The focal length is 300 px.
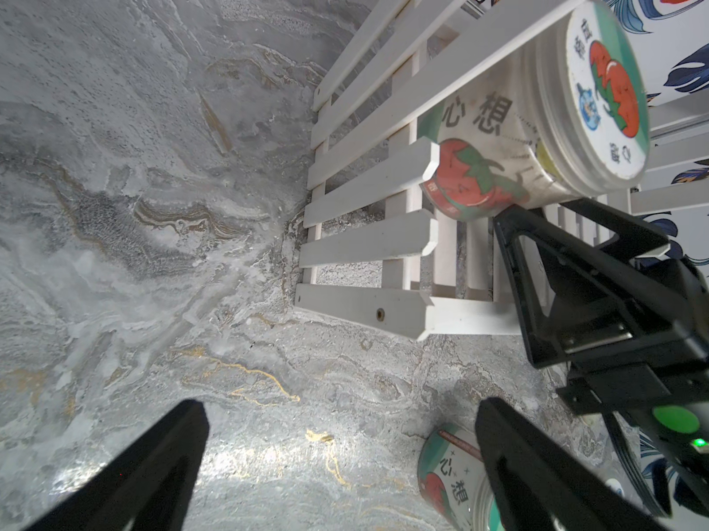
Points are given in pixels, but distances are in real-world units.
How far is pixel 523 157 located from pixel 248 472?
290mm

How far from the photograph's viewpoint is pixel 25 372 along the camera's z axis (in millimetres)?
186

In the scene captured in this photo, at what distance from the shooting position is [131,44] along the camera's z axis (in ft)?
0.714

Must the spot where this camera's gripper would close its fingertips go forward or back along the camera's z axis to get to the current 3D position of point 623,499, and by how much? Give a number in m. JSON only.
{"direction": "back", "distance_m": 0.036}

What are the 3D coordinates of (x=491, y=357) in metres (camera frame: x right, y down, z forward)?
(0.181, 0.114, 0.413)

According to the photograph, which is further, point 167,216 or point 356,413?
point 356,413

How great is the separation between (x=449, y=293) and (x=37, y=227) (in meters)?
0.277

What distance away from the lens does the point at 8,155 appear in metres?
0.182

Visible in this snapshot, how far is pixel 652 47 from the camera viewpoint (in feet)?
1.735

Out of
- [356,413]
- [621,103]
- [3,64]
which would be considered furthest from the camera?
[356,413]

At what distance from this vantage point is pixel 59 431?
0.194 metres

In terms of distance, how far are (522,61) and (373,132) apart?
3.39 inches

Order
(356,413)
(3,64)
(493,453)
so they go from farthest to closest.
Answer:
(356,413) > (3,64) > (493,453)

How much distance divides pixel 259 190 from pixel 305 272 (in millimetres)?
82

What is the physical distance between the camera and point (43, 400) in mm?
190

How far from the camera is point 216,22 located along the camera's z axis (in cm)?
25.0

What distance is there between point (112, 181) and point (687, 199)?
1.558ft

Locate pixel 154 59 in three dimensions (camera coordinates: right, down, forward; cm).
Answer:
(-16.2, -15.6, 22.6)

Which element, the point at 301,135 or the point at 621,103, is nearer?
the point at 621,103

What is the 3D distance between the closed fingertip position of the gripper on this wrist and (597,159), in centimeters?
13.7

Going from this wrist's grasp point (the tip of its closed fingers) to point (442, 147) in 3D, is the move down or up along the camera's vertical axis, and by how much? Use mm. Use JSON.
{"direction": "up", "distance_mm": 108}

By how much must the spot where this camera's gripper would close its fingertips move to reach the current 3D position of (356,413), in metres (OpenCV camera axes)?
(0.005, 0.094, 0.210)

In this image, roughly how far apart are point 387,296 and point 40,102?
0.871 ft

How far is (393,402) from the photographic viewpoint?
33.1 centimetres

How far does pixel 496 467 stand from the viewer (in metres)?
0.092

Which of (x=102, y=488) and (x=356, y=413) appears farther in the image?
(x=356, y=413)

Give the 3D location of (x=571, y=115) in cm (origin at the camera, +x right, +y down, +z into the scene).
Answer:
(8.6, -5.6, 11.9)
